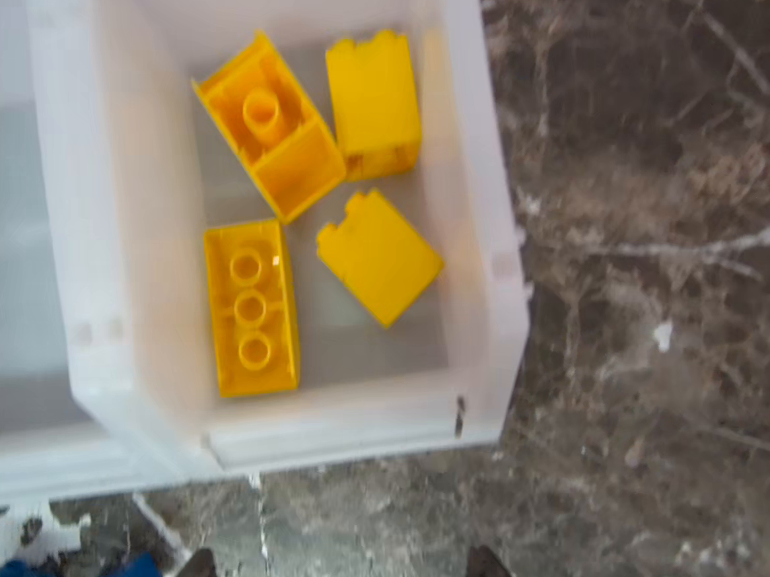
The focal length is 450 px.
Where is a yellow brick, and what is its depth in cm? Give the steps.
Location: (384, 262)
Opposite edges: (344, 219), (417, 296)
Size in the image = √((417 - 344)² + (296 - 219)²) = 106 px
Actual size ≈ 3.8 cm
Depth = focal length × actual size / size in the image = 450 × 3.8 / 106 = 16.1 cm
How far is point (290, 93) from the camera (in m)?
0.164
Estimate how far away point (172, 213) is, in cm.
16.2
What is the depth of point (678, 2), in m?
0.194
